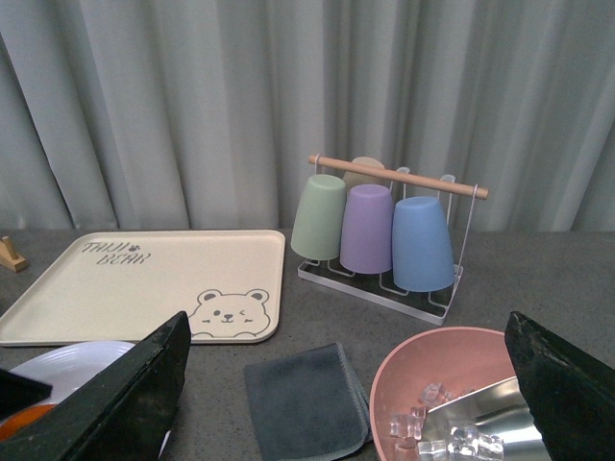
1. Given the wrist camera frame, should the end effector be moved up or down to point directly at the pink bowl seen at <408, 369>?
Down
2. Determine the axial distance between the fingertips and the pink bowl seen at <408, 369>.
182 millimeters
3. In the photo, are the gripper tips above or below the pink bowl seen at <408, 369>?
Above
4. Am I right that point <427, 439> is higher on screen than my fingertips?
No
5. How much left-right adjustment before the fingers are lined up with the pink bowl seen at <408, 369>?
Right: 90 millimeters
